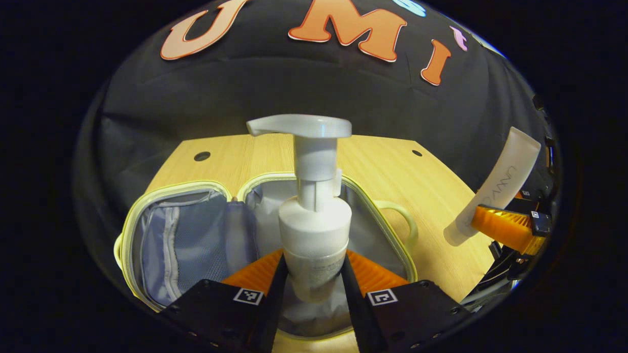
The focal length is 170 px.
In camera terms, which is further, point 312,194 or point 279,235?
point 279,235

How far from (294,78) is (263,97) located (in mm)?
114

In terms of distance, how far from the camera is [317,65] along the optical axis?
1.218 ft

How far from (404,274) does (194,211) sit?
34.2cm

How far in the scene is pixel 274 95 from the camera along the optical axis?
43.0cm

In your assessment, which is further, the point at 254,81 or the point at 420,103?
the point at 420,103

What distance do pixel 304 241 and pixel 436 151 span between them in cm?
108.8

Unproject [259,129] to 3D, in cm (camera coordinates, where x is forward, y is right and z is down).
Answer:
(6.9, -2.5, -2.4)

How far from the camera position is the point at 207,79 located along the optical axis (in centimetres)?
30.5

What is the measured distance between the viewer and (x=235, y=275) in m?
0.081

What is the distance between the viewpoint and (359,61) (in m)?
0.371

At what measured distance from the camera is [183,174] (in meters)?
0.330

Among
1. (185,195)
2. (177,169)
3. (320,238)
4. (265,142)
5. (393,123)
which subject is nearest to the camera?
(320,238)

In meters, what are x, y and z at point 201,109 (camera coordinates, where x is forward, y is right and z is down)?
(0.377, -0.359, -0.246)

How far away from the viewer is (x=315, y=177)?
0.259 feet

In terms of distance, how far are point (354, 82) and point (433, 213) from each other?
50.7 cm

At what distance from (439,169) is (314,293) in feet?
2.255

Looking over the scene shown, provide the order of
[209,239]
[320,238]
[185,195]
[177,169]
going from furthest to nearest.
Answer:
[177,169] → [185,195] → [209,239] → [320,238]

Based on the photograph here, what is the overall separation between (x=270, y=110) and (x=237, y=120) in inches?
4.59

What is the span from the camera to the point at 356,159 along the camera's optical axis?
0.490 meters

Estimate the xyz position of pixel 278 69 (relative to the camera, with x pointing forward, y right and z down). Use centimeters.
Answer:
(35.9, -10.1, -34.8)

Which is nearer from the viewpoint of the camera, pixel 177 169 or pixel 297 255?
pixel 297 255

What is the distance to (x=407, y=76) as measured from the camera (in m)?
0.421
